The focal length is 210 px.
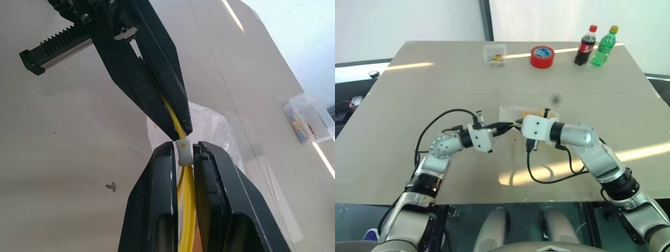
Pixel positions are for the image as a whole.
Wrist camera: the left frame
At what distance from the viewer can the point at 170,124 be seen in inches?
3.97

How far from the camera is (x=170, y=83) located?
0.097m

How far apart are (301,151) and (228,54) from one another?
23.7 centimetres

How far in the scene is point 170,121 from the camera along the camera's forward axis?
0.329 feet

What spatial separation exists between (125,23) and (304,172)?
39.1 cm

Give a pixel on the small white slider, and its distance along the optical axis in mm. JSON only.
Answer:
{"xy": [183, 147], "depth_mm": 91}

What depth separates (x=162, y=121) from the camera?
10.0 cm

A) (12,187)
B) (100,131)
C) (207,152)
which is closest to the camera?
(207,152)

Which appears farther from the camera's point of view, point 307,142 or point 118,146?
point 307,142

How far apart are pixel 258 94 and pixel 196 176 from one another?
378 millimetres

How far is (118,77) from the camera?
10.0 centimetres

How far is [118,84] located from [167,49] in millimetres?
29

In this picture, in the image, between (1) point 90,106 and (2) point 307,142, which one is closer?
(1) point 90,106

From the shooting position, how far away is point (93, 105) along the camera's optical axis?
176mm

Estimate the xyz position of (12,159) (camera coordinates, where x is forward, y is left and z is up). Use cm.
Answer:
(12.7, 9.5, -2.1)

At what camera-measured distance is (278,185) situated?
11.33 inches

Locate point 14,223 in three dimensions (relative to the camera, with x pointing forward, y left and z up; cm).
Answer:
(11.4, 8.4, -5.4)

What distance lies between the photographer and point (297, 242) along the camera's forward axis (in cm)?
25.2
